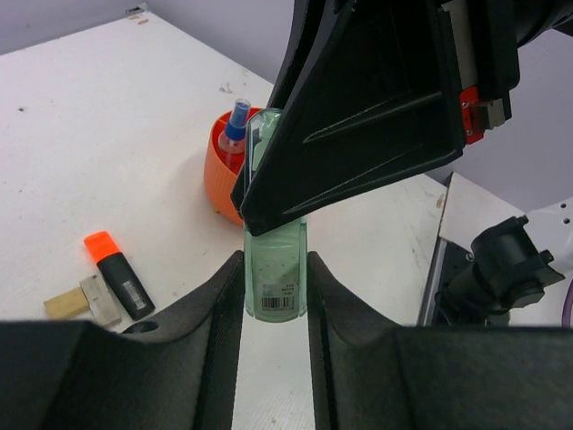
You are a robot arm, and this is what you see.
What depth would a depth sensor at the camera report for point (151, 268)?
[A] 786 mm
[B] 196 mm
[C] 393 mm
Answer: C
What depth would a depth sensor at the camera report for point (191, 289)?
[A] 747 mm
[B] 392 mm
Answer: B
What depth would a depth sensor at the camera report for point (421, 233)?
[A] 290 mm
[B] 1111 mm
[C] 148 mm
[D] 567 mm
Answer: D
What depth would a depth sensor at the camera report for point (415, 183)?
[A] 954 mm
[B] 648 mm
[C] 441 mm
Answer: B
